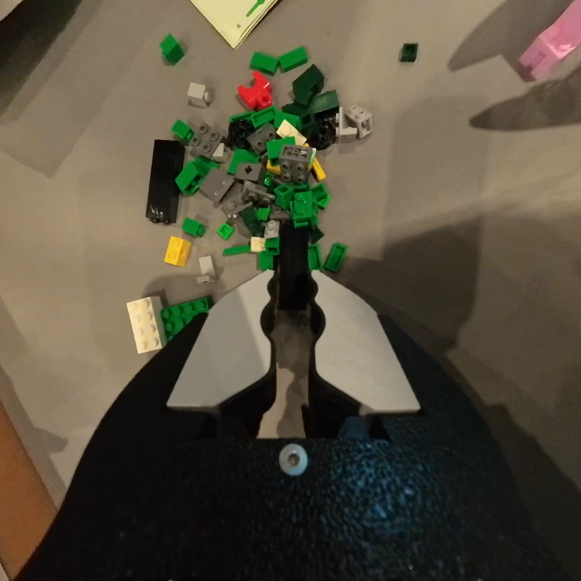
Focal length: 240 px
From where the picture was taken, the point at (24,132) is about 17 cm away.
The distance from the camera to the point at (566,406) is 13 cm.
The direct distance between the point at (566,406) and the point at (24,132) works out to 38 cm.
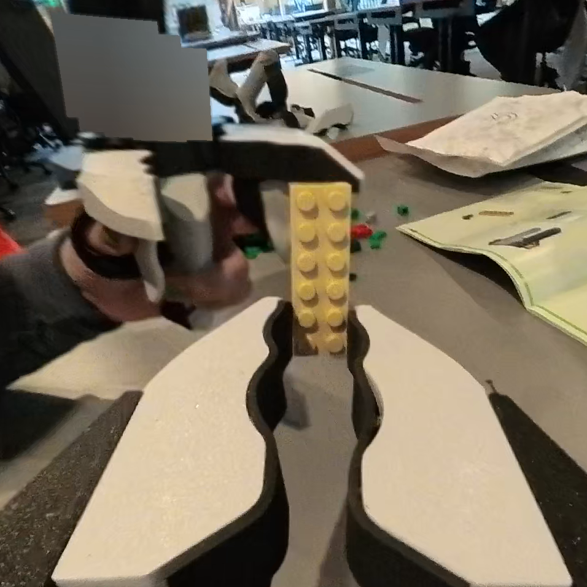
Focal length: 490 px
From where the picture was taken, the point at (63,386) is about 35 cm away.
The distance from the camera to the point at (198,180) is 26 cm.
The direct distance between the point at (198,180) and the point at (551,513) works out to 23 cm.
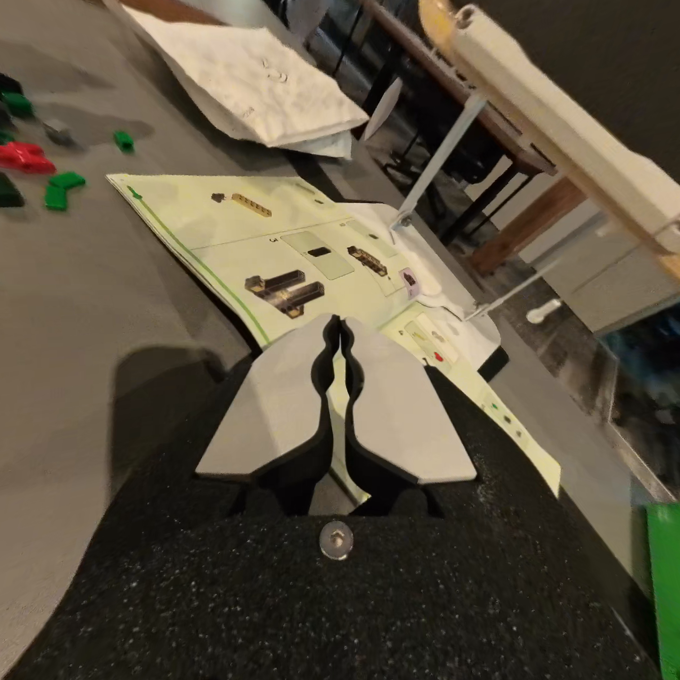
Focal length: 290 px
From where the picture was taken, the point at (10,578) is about 9 cm away.
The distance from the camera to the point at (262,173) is 28 cm.
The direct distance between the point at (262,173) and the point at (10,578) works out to 30 cm.
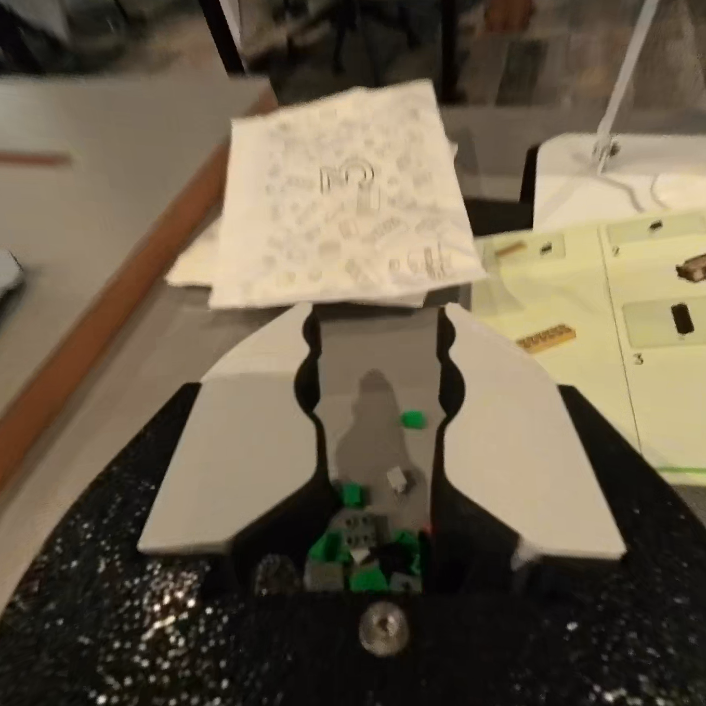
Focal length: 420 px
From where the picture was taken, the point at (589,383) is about 23 cm away.
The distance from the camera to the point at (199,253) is 33 cm.
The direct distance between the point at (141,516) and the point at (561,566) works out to 6 cm.
